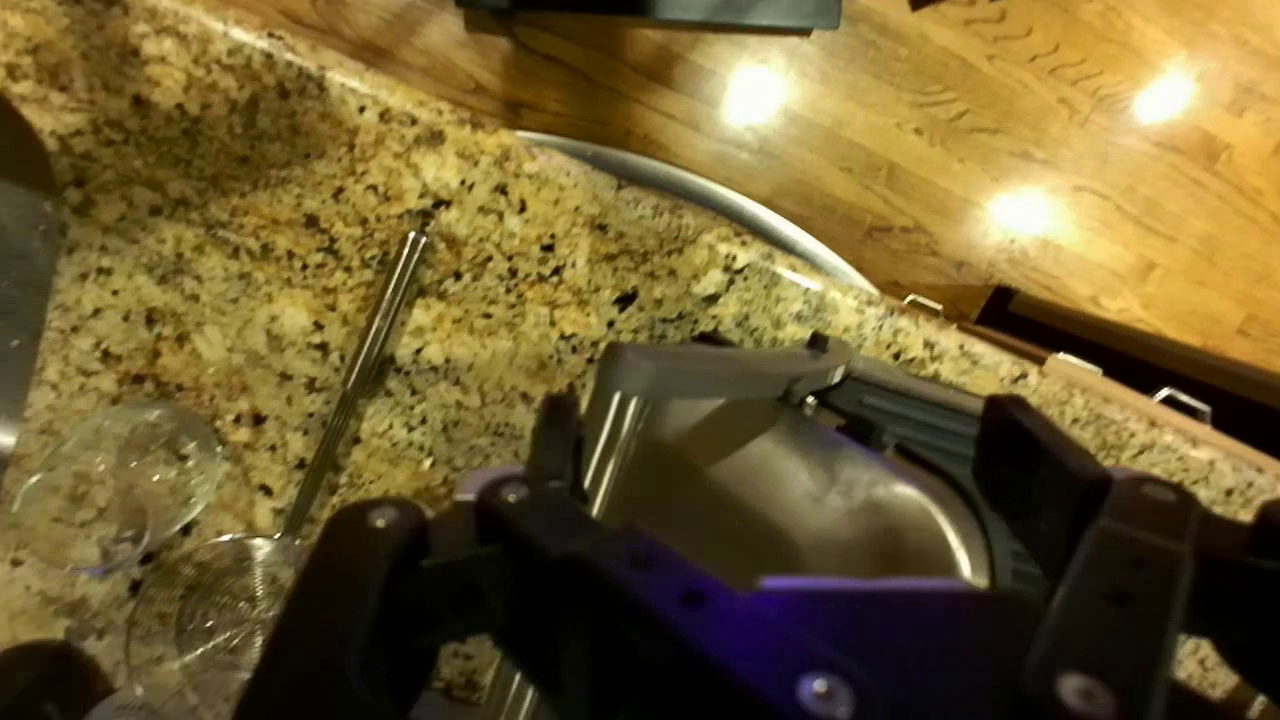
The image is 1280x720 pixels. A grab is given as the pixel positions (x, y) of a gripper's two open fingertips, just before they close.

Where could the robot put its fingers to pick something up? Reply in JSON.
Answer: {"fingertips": [[326, 373], [380, 394]]}

